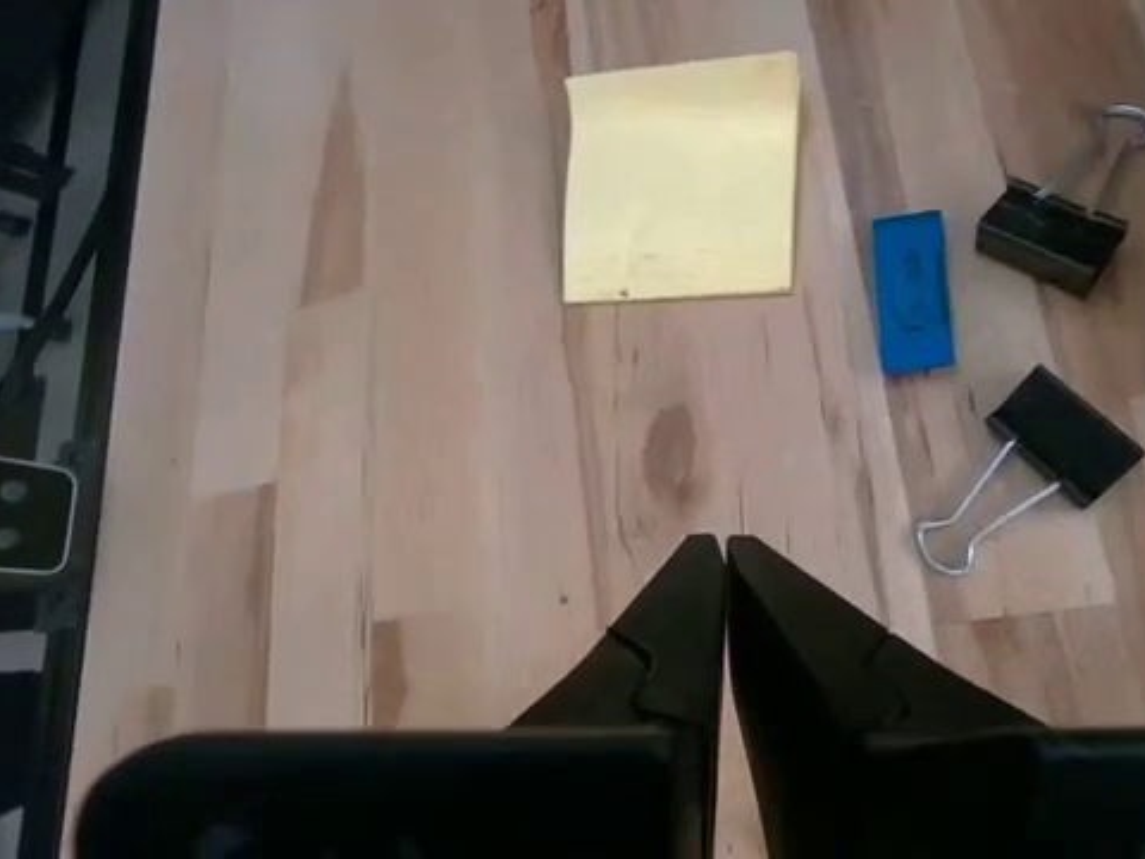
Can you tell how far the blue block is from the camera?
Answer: 21.5 cm
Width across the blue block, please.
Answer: 2.0 cm
